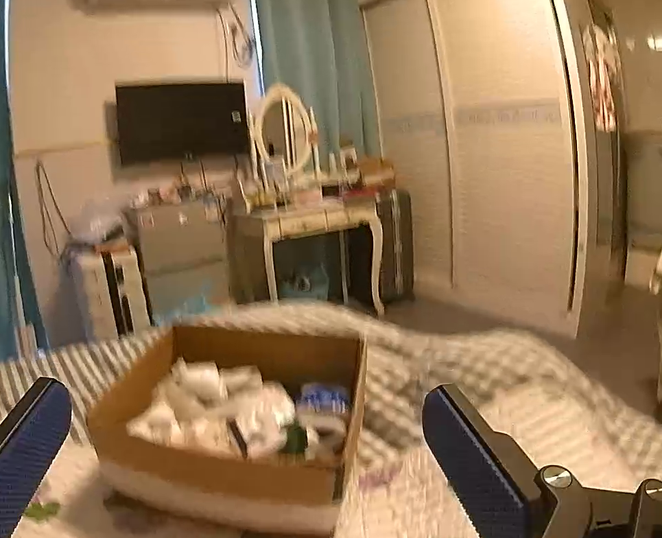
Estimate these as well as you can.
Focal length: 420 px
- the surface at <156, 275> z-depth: 177.1 centimeters
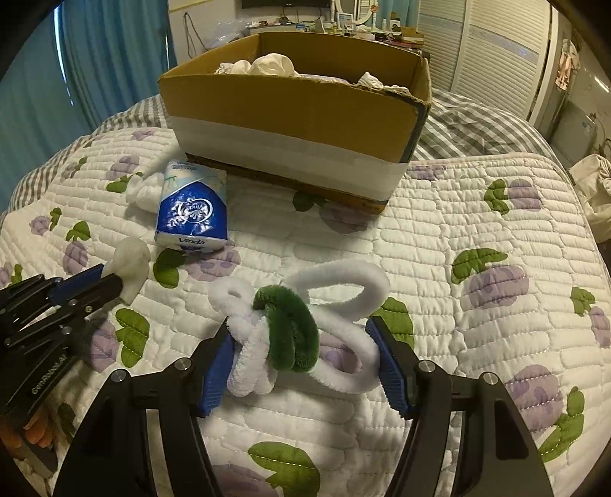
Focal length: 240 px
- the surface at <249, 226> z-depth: 18.3 centimeters
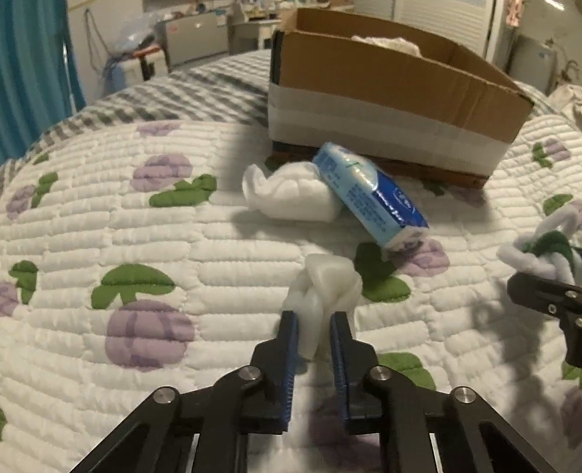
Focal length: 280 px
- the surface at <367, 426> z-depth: 6.1 centimeters
